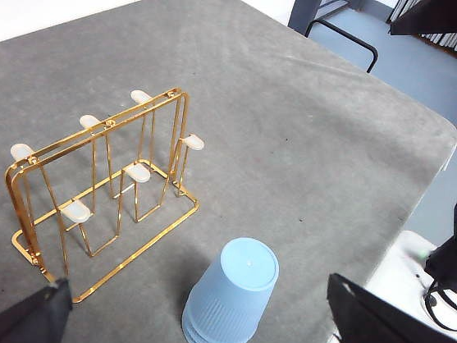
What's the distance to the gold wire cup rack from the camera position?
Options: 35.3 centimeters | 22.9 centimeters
35.3 centimeters
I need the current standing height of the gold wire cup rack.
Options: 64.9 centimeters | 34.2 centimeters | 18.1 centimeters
18.1 centimeters
